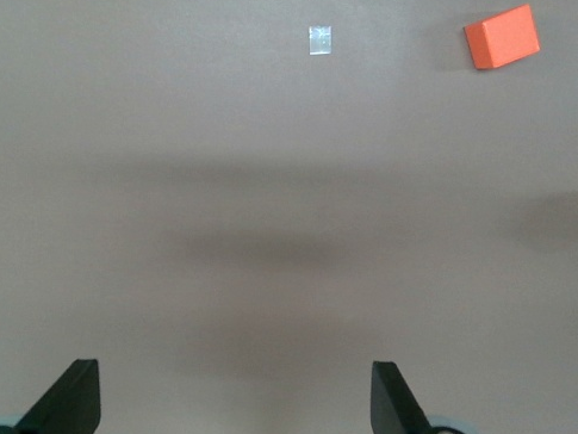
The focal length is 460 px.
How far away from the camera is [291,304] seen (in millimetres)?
609

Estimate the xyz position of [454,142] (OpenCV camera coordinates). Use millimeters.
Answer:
(193, -88, 547)

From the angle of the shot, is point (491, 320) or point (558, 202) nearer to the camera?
point (558, 202)

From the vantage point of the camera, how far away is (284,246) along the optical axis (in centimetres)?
58.3

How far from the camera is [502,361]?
64.0cm

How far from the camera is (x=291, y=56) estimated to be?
51.1 cm

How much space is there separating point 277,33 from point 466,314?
0.425 m

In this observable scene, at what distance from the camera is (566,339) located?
2.074 ft

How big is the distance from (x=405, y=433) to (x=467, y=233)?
50.4cm

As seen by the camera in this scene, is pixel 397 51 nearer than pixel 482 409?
Yes

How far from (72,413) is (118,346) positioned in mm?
541

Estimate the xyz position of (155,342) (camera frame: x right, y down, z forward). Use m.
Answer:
(-0.181, 0.170, 0.624)

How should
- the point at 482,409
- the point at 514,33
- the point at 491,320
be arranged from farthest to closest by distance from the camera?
the point at 482,409, the point at 491,320, the point at 514,33

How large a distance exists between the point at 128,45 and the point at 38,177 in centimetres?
19.7

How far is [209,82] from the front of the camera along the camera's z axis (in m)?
0.518

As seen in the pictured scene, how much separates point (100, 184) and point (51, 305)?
0.187m

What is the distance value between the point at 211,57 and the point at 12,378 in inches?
20.70

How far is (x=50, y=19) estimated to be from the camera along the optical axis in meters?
0.492

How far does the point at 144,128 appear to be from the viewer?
53.4cm

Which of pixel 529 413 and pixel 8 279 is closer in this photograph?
pixel 8 279

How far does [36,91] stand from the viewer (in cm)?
51.7

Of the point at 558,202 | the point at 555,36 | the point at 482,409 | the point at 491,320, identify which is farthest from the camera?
the point at 482,409

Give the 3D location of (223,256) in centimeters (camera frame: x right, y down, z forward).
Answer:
(-8.4, 5.0, 58.7)
